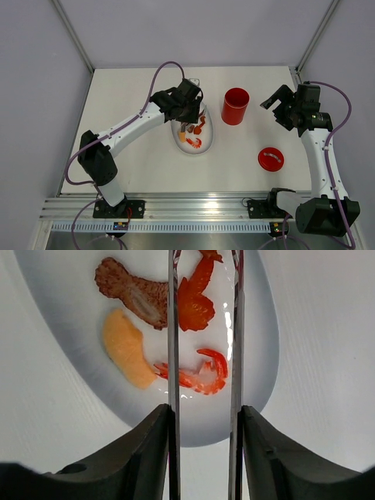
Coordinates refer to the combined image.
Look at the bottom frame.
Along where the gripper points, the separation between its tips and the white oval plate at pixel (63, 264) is 16.2 cm.
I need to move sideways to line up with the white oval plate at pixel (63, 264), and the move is 12.9 cm left.
